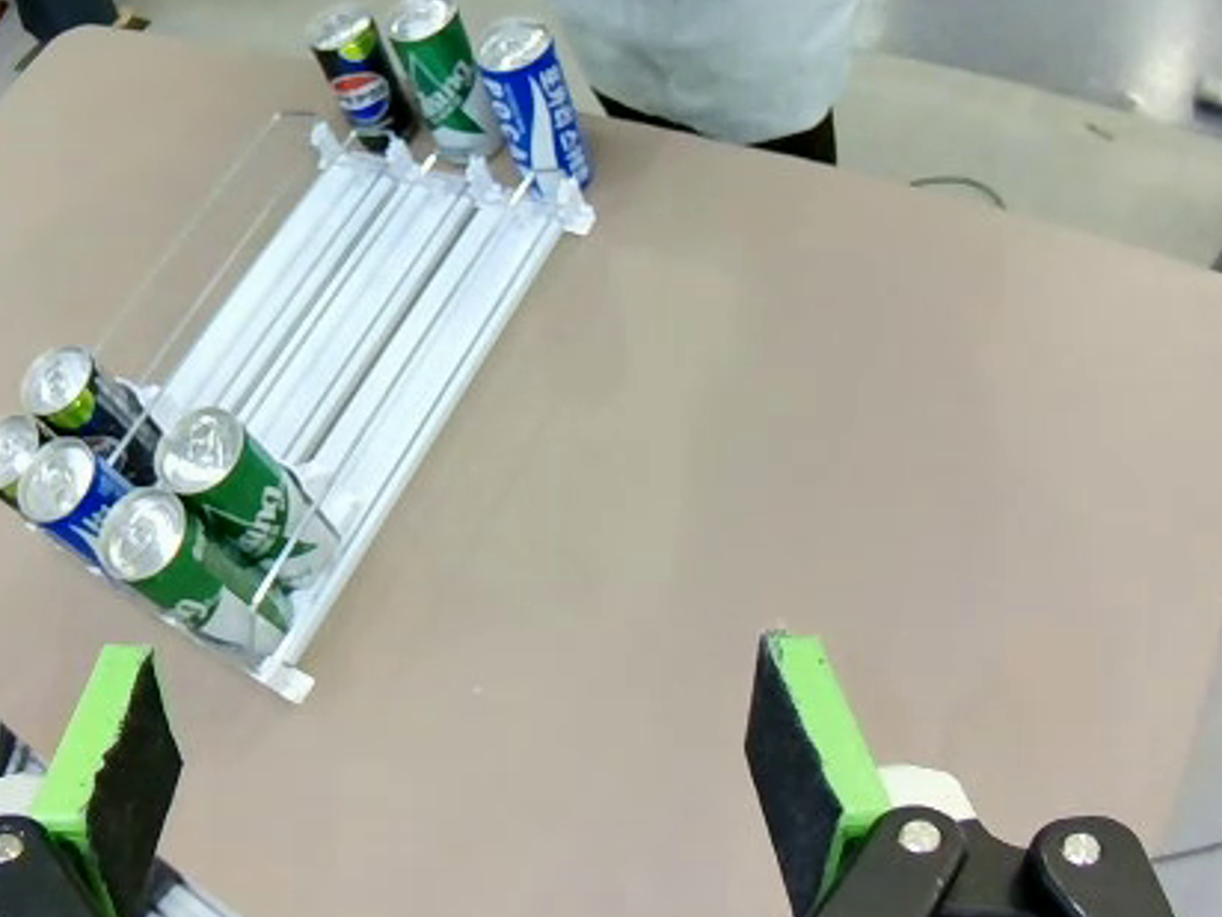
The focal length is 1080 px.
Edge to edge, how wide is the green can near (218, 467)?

about 0.051 meters

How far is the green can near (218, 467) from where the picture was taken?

about 0.534 meters

